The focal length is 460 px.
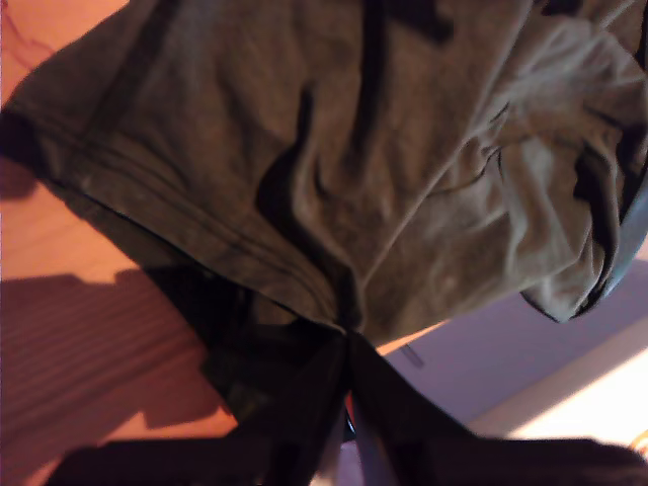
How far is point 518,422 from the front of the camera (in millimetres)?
248

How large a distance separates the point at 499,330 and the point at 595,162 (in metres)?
0.088

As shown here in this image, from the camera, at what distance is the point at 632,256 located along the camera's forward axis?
0.727ft

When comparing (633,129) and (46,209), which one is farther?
(633,129)

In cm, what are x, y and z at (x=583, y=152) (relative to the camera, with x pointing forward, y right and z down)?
(19.0, 10.2, -4.1)

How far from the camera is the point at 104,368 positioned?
165 millimetres

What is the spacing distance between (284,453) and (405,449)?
18 mm

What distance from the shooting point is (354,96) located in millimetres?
154

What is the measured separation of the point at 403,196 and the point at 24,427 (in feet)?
0.511

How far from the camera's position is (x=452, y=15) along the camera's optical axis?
5.68 inches

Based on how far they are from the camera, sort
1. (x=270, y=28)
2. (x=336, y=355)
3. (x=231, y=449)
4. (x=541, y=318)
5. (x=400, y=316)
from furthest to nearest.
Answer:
(x=541, y=318), (x=400, y=316), (x=270, y=28), (x=336, y=355), (x=231, y=449)

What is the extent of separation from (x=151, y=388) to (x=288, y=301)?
0.065 meters

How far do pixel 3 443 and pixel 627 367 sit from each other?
0.293 m

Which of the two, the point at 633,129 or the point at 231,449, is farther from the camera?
the point at 633,129

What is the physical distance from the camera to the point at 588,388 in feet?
0.818

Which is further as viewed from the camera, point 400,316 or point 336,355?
point 400,316

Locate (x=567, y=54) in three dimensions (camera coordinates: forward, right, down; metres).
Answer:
(0.161, 0.081, -0.070)

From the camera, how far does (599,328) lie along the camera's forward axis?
25.2 centimetres

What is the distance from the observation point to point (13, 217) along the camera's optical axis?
5.53 inches

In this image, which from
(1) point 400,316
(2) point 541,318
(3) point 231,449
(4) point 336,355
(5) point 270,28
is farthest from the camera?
(2) point 541,318

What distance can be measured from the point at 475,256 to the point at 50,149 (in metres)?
0.144

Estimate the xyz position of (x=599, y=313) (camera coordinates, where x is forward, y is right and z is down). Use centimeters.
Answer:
(24.9, 14.3, 3.3)

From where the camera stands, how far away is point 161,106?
0.137m
